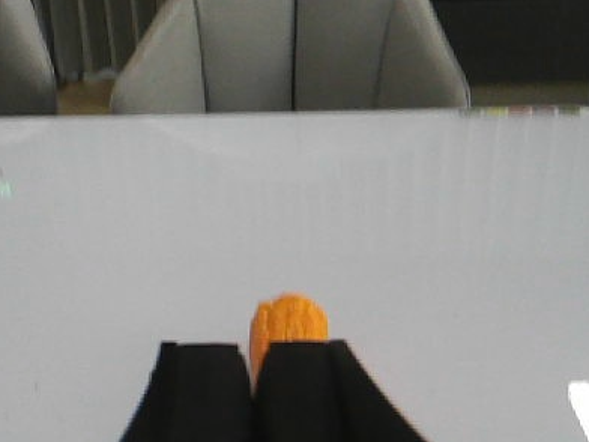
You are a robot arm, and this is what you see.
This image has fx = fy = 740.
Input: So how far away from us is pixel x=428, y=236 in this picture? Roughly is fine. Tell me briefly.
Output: The distance from the camera to pixel x=428, y=236 is 61 cm.
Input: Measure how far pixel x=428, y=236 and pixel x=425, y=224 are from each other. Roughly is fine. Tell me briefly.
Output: Measured point to point, pixel x=428, y=236 and pixel x=425, y=224 are 2 cm apart.
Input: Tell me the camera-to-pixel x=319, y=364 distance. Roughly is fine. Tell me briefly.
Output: The estimated depth of pixel x=319, y=364 from the camera is 11 cm.
